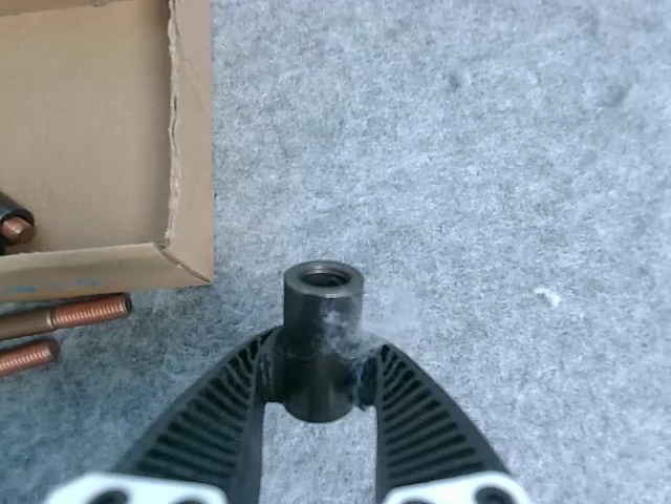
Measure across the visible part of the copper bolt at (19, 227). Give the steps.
Physical size ≈ 1.0 cm
Endpoints: (8, 239), (26, 221)
Apparent size = √((26 − 8)² + (239 − 221)²) = 25 px
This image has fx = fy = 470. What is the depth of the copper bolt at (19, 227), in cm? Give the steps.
Depth = focal length × physical size ÷ apparent size = 470 × 1.0 ÷ 25 = 18.8 cm
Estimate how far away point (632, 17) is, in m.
0.213
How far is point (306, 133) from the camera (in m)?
0.211
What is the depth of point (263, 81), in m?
0.219
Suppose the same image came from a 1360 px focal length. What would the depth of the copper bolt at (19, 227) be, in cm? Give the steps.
Depth = focal length × physical size ÷ apparent size = 1360 × 1.0 ÷ 25 = 54.4 cm
